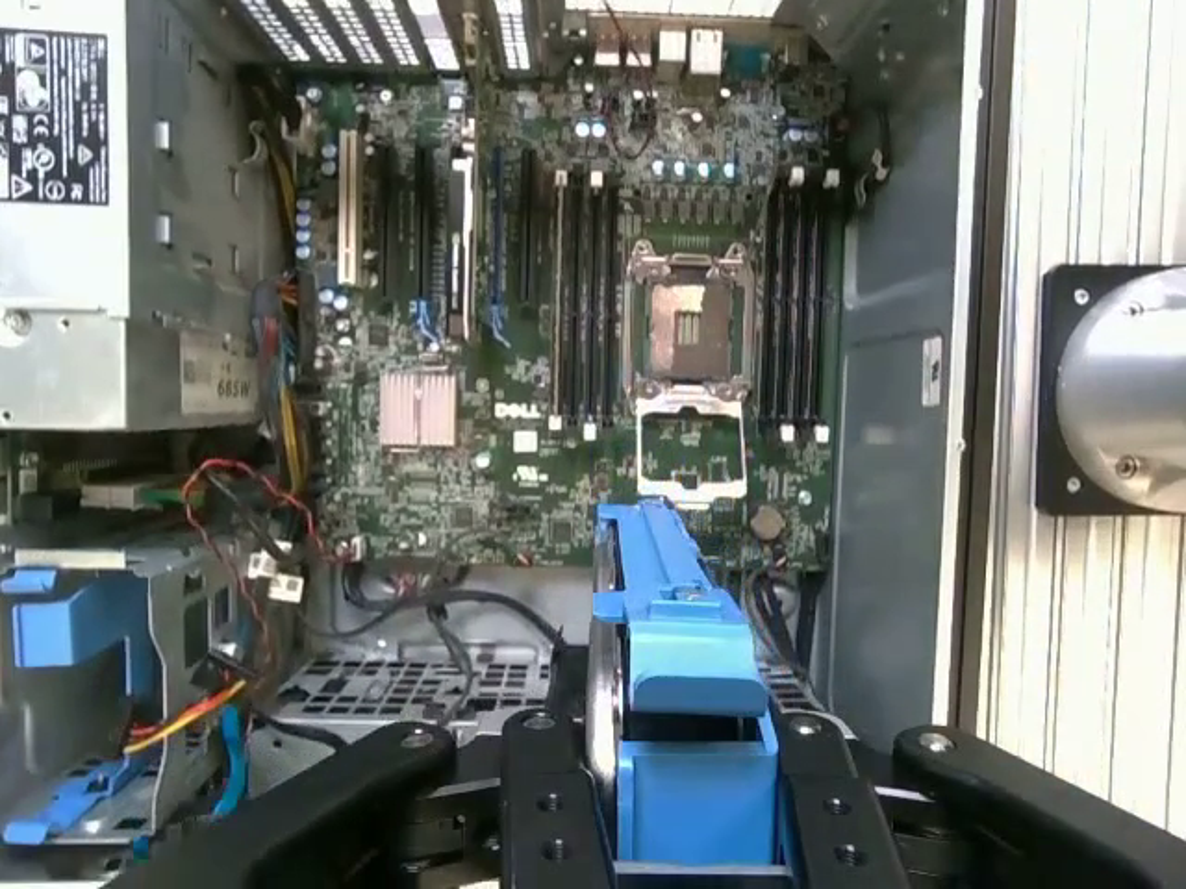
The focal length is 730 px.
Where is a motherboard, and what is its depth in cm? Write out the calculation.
Pixel: (577, 334)
Edges: (305, 293), (837, 298)
Size in pixels = sqrt((837 - 305)^2 + (298 - 293)^2) = 532 px
Real size: about 31.3 cm
Depth = focal length * real size / size in pixels = 730 * 31.3 / 532 = 42.9 cm
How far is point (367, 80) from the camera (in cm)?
41.6
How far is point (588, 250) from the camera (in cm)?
42.4
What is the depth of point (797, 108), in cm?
42.5
